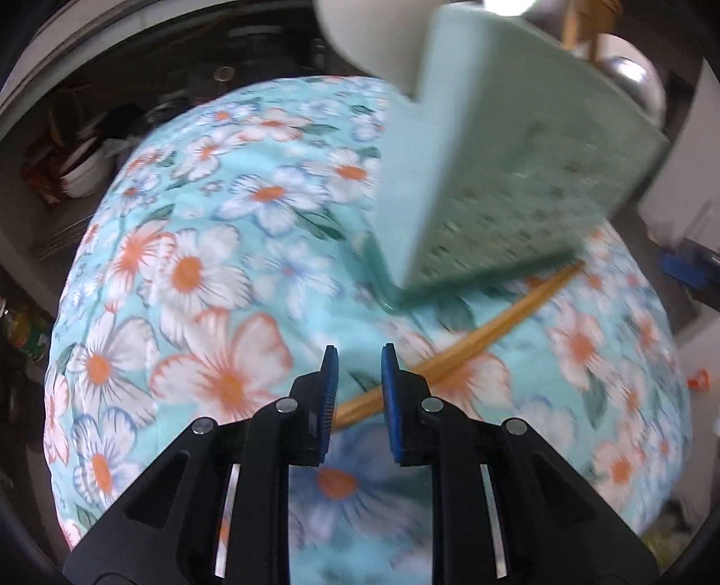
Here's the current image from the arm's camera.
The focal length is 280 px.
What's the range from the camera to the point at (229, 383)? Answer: Approx. 10 cm.
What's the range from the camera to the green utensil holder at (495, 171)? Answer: Approx. 8 cm.
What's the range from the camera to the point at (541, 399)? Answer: Approx. 12 cm.
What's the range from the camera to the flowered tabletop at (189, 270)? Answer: Approx. 12 cm.
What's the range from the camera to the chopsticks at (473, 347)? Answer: Approx. 13 cm.
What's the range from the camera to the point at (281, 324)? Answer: Approx. 12 cm.
